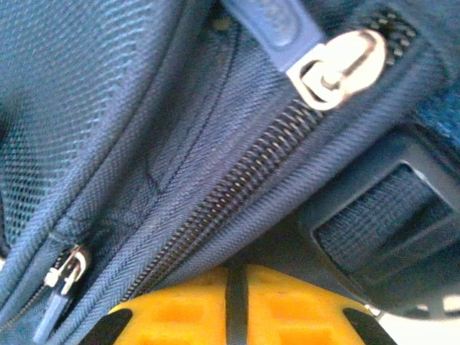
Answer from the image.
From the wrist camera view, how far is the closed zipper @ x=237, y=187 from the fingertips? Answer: 4 cm
